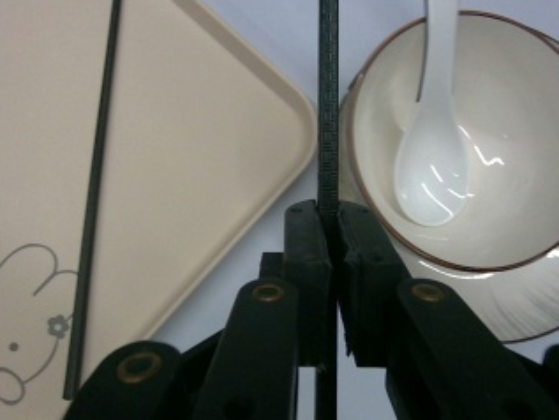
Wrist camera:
Between the bowl @ (519,175) and the point at (542,29), the greater distance from the camera belongs to the point at (542,29).
Relative to the camera, the white spoon @ (432,165) sits at a depth of 0.20 meters.
Between the point at (9,371) and the white spoon @ (432,165), the distance is 0.25 meters.
The range from the camera to the point at (515,258) is 0.16 meters.
From the lens, the point at (205,309) is about 0.22 meters away.
